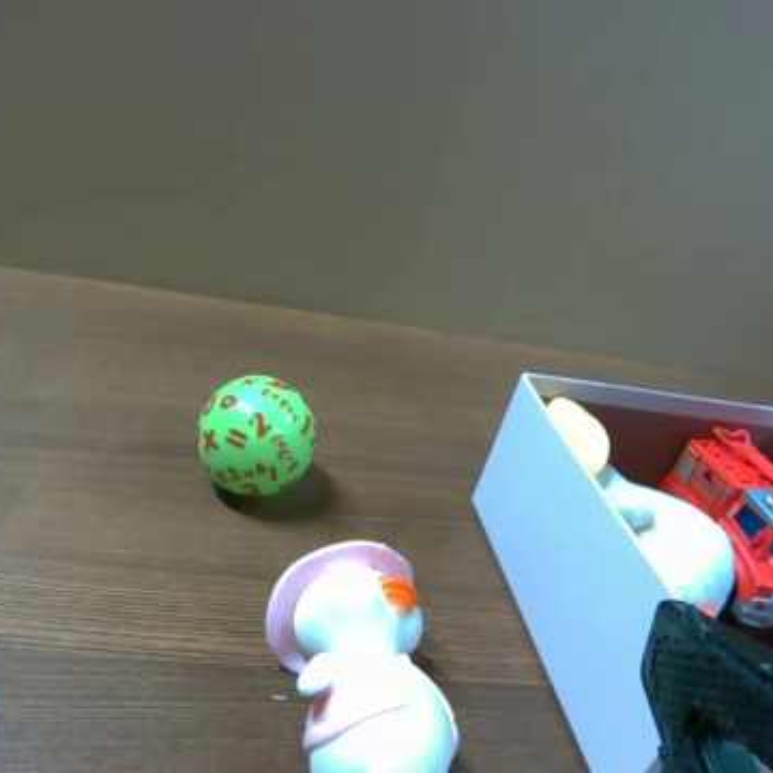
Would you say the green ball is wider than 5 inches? no
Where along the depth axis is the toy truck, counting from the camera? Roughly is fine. 15 inches
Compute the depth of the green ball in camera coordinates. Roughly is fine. 14 inches
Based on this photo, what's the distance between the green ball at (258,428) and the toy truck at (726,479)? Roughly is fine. 10 inches
